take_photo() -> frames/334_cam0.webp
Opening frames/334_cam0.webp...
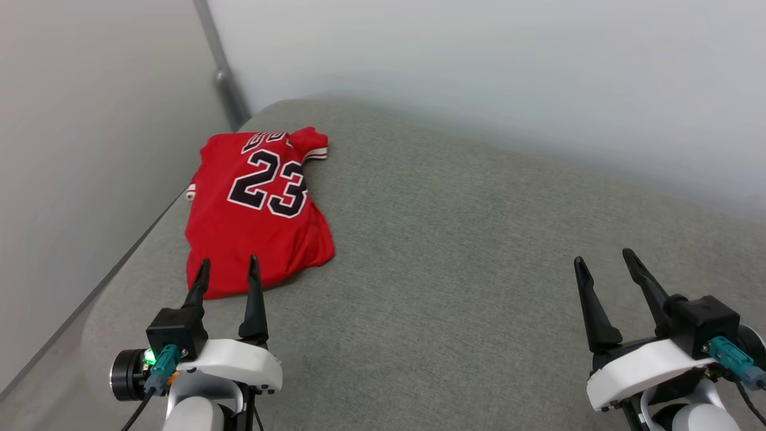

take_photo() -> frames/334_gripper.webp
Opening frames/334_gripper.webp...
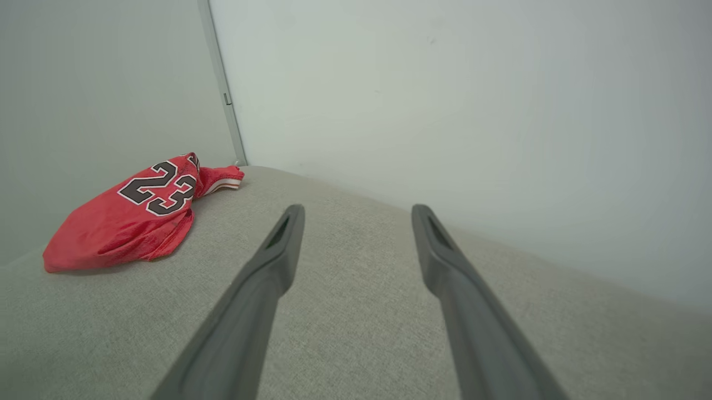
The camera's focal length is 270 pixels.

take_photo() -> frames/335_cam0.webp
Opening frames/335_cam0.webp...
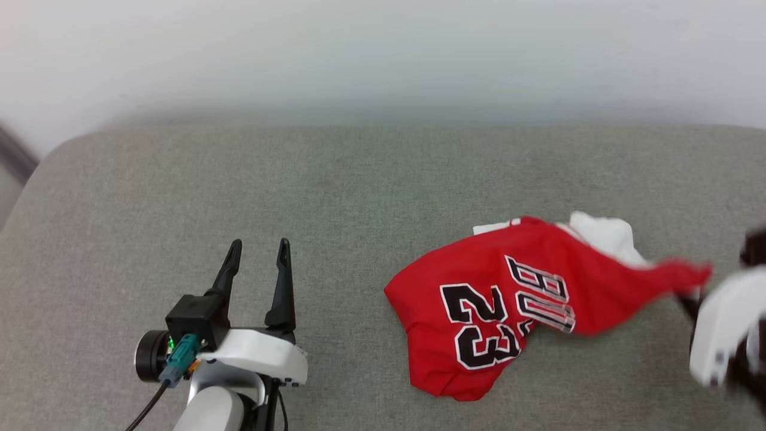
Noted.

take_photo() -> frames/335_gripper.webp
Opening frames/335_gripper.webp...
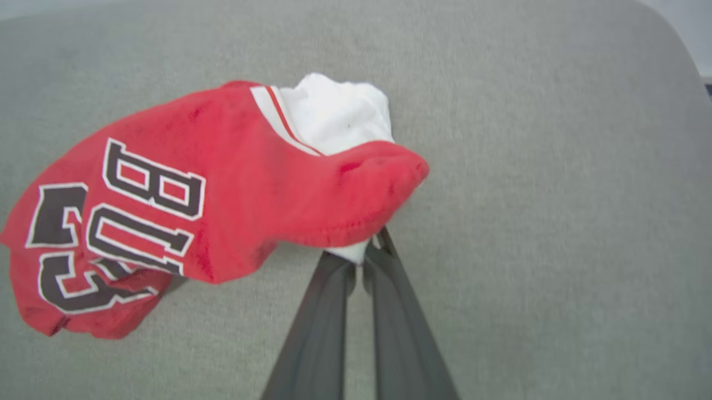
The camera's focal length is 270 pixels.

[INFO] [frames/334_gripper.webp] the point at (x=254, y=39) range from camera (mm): 711
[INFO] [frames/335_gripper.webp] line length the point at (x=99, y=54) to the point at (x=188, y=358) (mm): 340
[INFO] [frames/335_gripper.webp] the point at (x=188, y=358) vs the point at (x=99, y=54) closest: point at (x=188, y=358)
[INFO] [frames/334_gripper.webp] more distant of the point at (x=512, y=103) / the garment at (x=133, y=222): point at (x=512, y=103)
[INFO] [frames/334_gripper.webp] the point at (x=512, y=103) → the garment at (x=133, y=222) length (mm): 596
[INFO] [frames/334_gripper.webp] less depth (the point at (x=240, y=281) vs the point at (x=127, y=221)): point at (x=240, y=281)
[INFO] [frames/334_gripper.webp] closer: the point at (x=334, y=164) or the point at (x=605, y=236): point at (x=605, y=236)
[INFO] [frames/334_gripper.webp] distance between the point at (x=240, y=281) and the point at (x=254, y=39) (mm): 810
